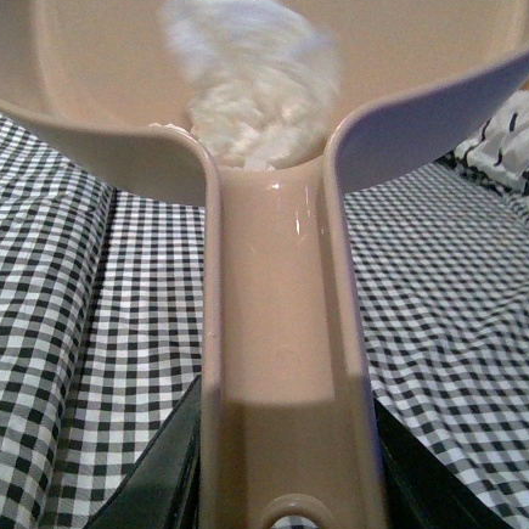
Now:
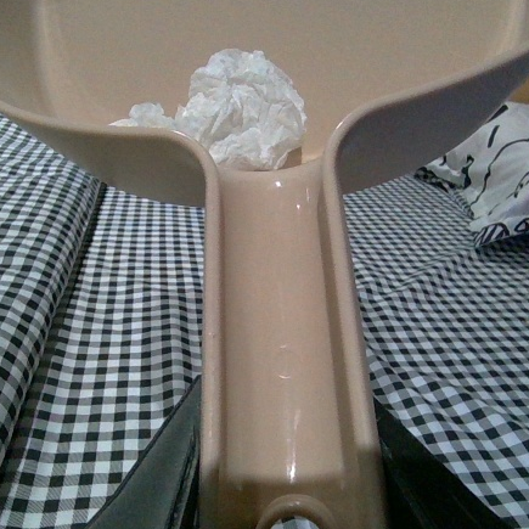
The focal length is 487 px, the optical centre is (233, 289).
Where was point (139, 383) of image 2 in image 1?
hidden
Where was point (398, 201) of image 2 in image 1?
[449, 210]
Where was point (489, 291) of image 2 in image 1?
out of view
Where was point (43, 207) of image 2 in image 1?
[44, 251]
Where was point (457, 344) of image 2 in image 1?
out of view
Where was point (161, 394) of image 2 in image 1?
out of view
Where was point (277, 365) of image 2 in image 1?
moved
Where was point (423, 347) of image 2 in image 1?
[519, 438]
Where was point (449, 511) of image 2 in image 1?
on the gripper
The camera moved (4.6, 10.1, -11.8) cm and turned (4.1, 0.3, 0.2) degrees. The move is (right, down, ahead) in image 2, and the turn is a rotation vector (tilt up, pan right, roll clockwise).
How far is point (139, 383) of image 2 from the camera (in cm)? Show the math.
Same point in image 1: hidden, so can't triangulate
Estimated depth ≈ 45.1 cm
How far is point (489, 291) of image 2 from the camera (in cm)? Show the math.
Same point in image 1: out of view, so can't triangulate
Estimated depth ≈ 69.0 cm
